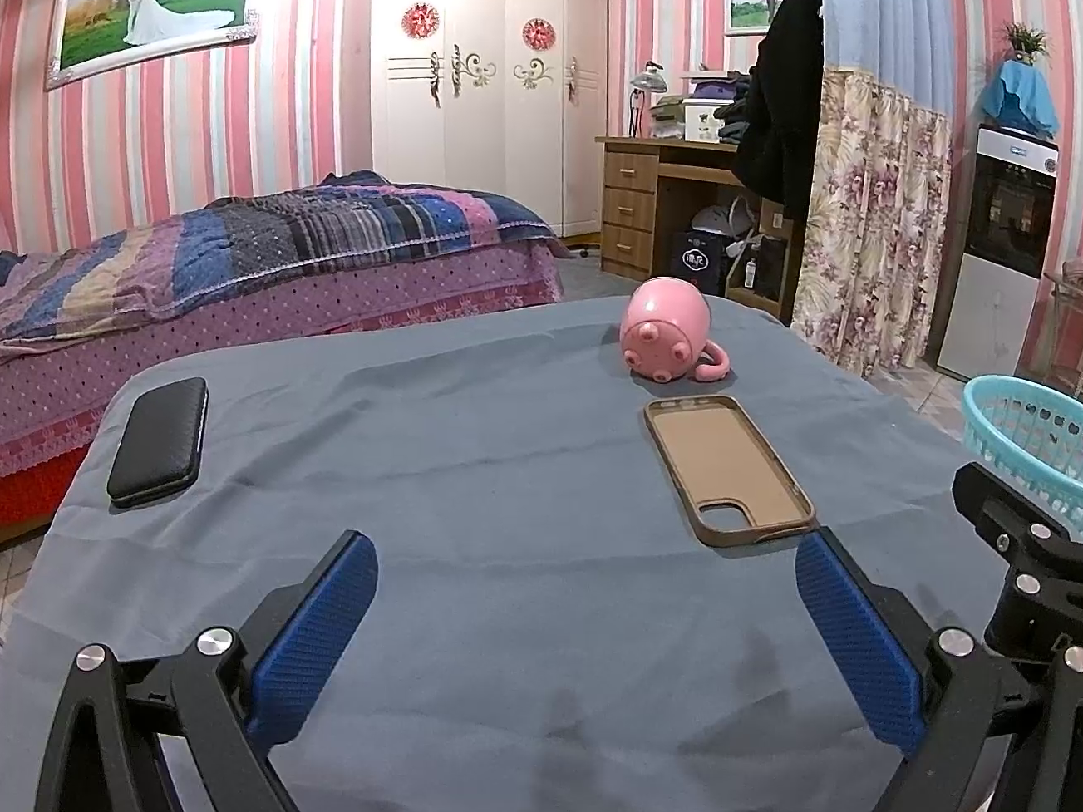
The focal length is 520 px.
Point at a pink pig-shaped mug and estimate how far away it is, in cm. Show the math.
Location: (664, 326)
Edge pixels: (620, 330), (709, 329)
Size in pixels = sqrt((709 - 620)**2 + (330 - 329)**2) = 89 px
Actual size ~ 7.6 cm
Depth = focal length * actual size / size in pixels = 520 * 7.6 / 89 = 44.4 cm
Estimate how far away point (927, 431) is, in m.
0.367
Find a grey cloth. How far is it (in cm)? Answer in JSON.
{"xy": [581, 720], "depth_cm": 17.3}
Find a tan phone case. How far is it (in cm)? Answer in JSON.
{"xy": [719, 460], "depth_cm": 32.9}
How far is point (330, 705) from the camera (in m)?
0.165
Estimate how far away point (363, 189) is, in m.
1.737
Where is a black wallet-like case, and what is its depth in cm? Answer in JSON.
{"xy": [156, 460], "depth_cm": 27.4}
